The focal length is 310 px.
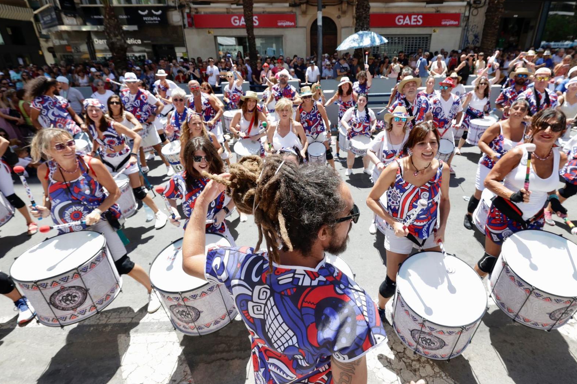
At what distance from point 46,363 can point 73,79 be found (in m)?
17.8

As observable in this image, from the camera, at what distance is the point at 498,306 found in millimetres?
2886

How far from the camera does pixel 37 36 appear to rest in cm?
3318

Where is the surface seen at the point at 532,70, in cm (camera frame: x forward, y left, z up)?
(916, -785, 390)

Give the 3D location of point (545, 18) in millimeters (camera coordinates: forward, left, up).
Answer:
(19777, -18004, 12185)

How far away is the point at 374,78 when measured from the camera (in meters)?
12.1

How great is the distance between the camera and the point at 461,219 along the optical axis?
520cm

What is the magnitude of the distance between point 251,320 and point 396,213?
2.23m

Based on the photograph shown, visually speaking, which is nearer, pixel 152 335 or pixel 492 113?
pixel 152 335

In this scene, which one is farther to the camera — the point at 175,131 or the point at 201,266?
the point at 175,131

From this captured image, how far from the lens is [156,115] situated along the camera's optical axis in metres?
8.03

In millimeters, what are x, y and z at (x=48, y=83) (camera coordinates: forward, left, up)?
(6438, 4591, 2117)

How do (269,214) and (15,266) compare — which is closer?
(269,214)

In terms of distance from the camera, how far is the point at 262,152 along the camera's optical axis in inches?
237

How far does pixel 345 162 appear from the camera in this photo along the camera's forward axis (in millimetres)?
8298

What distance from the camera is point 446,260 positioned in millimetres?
2795

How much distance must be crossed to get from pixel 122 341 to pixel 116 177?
2.51 metres

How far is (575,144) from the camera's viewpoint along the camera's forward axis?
457 cm

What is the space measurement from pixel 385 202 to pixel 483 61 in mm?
13623

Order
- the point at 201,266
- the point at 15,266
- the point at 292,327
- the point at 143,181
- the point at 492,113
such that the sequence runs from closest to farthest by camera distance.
the point at 292,327 < the point at 201,266 < the point at 15,266 < the point at 143,181 < the point at 492,113

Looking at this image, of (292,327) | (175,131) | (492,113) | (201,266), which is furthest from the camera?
(492,113)

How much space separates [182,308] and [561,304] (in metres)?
3.21

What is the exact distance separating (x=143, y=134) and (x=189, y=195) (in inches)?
173
